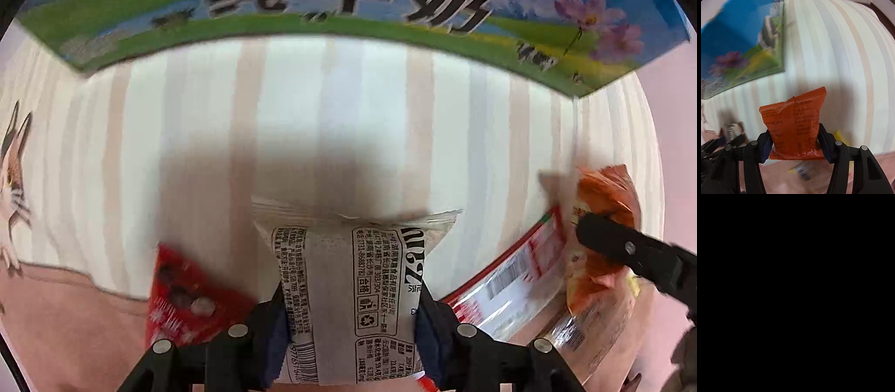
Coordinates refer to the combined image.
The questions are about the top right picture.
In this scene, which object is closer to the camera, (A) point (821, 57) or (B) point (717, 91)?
(A) point (821, 57)

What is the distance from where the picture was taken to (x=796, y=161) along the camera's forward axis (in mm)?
124

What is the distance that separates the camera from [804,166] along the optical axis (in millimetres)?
119

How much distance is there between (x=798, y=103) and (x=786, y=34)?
0.388 ft

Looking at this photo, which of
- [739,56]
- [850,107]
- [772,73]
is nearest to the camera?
[739,56]

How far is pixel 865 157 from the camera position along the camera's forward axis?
0.160 feet

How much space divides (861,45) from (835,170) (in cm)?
14.1

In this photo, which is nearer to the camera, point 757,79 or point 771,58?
point 771,58

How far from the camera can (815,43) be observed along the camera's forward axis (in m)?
0.109

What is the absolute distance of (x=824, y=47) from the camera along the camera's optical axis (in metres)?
0.105

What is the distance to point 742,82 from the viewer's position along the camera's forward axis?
0.452ft

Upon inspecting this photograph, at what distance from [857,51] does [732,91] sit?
0.741ft

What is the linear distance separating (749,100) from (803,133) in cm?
10.7

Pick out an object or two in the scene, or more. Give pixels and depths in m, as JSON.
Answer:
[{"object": "orange snack packet", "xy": [793, 122], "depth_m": 0.080}, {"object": "yellow packet", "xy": [840, 134], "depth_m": 0.100}]

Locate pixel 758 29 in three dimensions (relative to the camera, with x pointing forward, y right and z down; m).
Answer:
(0.061, -0.035, -0.061)

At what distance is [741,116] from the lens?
146mm

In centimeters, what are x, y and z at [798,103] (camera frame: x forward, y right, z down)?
(7.8, 0.1, 0.6)

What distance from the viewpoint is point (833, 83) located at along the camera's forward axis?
0.334 ft
